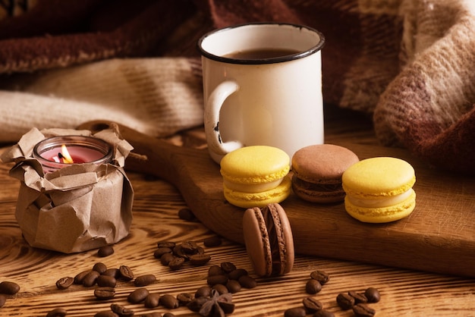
Of the yellow macaron at column 379, row 189 and the dark coffee in mug at column 261, row 53, the one sitting further away is the dark coffee in mug.
Of the white enamel mug at column 262, row 88 and the point at column 265, row 15, the more distant from the viewpoint is the point at column 265, row 15.
In the real scene, the brown macaron at column 268, row 240 and the white enamel mug at column 262, row 88 are separated by 118 mm, point to point.
Relative to the camera, the brown macaron at column 268, row 240 sits at a depth of 668 mm.
The candle in glass jar at column 71, row 152 lies at roughly 739 mm from the camera.
